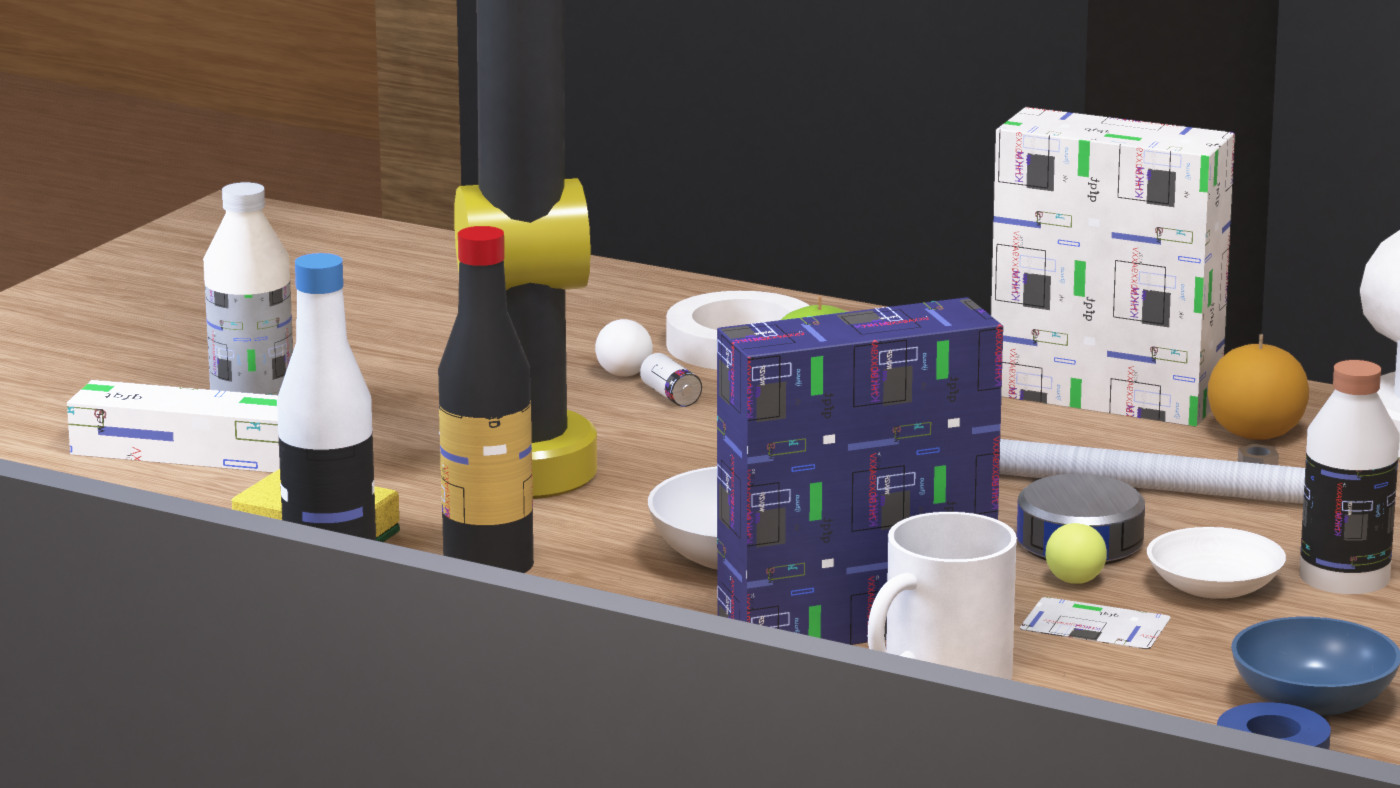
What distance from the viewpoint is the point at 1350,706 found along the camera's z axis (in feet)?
7.612

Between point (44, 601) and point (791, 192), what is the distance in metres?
1.511

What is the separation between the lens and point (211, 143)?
21.212ft

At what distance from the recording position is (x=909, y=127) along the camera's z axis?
349.8 centimetres

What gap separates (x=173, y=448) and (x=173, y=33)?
157.75 inches

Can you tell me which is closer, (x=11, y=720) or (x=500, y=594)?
(x=500, y=594)

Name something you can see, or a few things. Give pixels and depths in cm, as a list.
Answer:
- bottle (1350, 486): 248.5 cm

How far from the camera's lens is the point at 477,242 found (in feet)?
8.094

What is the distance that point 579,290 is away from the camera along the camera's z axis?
10.090 feet

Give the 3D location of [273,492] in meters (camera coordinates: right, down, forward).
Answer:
(-0.288, 0.066, 2.600)

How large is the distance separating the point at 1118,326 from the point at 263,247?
0.619m

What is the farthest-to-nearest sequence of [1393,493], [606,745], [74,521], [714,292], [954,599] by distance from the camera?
1. [714,292]
2. [1393,493]
3. [954,599]
4. [74,521]
5. [606,745]

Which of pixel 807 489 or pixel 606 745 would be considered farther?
pixel 807 489

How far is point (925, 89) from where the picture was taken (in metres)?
3.478

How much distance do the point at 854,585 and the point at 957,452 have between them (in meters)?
0.106

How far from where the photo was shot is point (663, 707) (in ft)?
6.513

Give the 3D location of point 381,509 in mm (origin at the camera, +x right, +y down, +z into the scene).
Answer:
(-213, 77, 2584)

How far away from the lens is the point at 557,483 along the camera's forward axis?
266.5 cm
